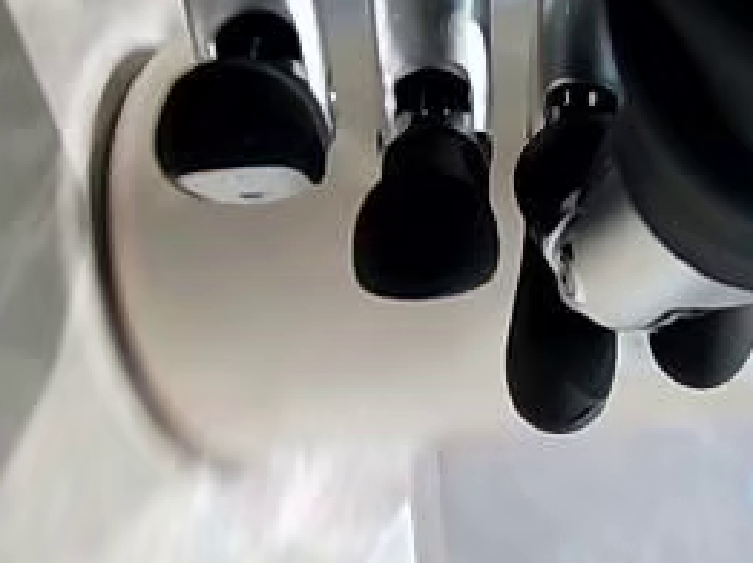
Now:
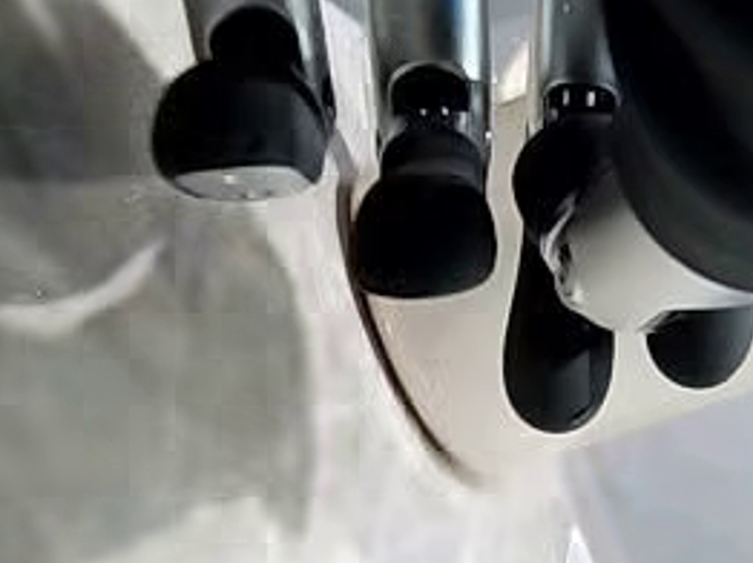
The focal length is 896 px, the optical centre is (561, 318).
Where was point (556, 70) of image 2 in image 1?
on the gripper
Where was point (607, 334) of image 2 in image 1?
on the gripper
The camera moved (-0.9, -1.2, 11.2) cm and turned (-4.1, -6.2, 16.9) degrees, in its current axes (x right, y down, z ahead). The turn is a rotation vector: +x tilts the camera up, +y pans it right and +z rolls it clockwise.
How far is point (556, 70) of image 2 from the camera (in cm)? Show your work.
Match in image 1: it moves with the camera, so can't triangulate
Estimated depth: about 13.4 cm
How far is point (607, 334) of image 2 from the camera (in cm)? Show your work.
Match in image 1: it moves with the camera, so can't triangulate
Estimated depth: about 13.9 cm
